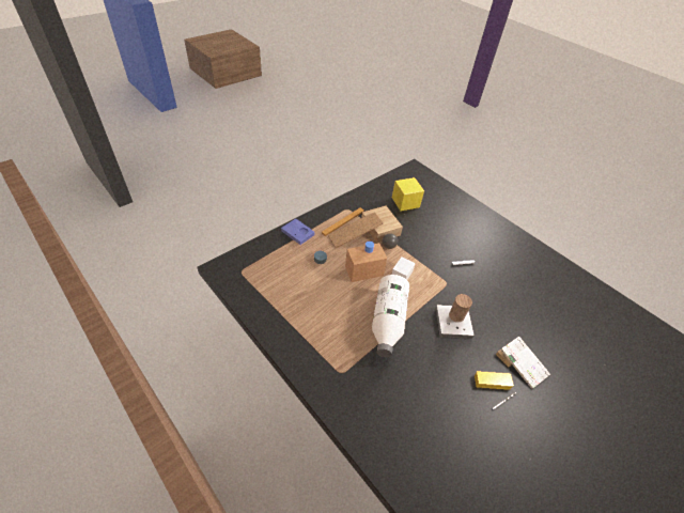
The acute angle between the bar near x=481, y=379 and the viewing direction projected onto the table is 88 degrees.
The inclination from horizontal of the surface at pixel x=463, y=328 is 1 degree.
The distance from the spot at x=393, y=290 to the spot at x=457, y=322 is 16 cm.
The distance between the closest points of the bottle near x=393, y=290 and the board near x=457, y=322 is 7 cm.
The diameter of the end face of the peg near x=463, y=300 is 3 cm.
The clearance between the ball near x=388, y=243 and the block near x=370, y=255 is 4 cm.
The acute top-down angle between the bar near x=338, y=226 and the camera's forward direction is 41 degrees.
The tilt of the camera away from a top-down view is 43 degrees.
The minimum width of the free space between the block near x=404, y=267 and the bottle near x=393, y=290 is 4 cm.
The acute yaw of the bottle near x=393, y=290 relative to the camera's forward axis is 7 degrees.
